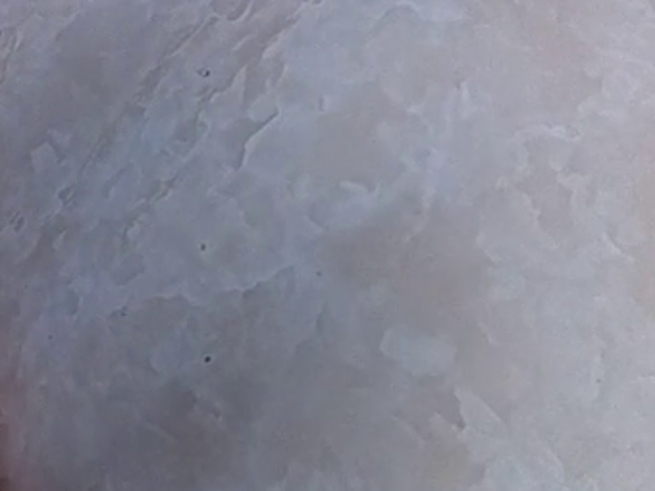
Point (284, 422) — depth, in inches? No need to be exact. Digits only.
9
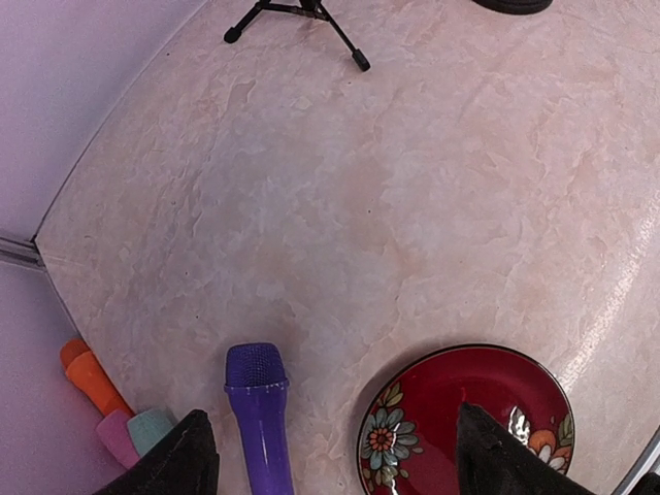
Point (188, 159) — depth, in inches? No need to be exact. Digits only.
14
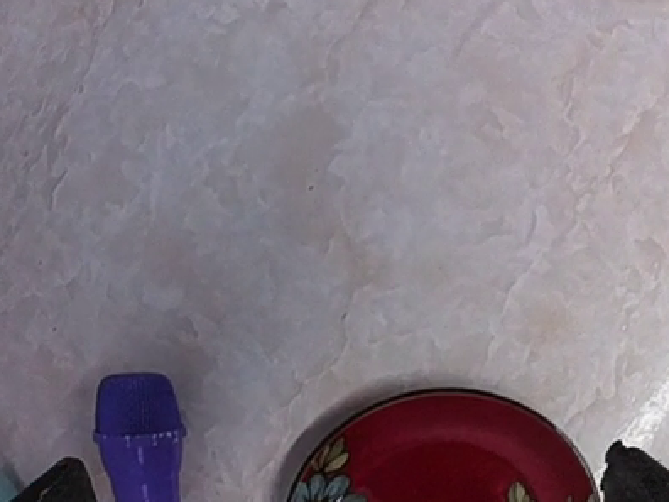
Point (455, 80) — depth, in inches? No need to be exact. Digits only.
13
